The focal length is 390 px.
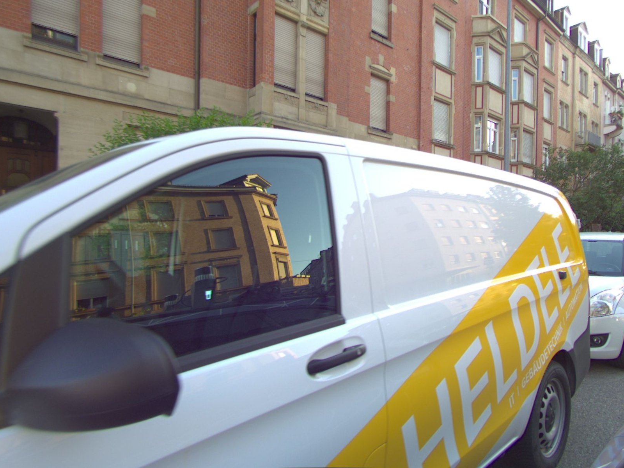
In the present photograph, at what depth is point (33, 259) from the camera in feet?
6.94

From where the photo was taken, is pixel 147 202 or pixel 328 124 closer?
pixel 147 202

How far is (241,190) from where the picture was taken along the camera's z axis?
1184 mm

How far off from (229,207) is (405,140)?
88 centimetres

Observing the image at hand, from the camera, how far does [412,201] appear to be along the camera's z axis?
5.51 feet

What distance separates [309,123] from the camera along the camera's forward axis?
135 centimetres

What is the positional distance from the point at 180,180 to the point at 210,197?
0.10 m

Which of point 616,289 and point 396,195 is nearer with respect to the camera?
point 396,195

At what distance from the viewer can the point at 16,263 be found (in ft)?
6.76

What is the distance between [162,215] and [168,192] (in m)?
0.10

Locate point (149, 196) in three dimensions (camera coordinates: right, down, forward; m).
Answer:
(-0.44, -0.10, 1.08)

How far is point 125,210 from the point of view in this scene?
3.35ft

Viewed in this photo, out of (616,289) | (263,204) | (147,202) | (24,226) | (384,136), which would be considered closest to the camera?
(147,202)

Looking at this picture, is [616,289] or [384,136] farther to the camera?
[616,289]

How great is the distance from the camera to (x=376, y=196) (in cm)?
156

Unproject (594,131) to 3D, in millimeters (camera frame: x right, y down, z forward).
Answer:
(22213, -7747, 29389)

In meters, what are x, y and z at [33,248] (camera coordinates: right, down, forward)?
(-1.44, 0.07, 2.06)

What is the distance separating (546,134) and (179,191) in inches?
1187

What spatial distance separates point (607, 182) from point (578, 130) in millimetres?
18676

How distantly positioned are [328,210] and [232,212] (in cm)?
33

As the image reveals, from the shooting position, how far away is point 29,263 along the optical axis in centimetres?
214

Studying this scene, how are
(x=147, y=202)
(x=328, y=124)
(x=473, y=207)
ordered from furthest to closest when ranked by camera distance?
(x=473, y=207)
(x=328, y=124)
(x=147, y=202)

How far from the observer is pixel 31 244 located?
2.13m
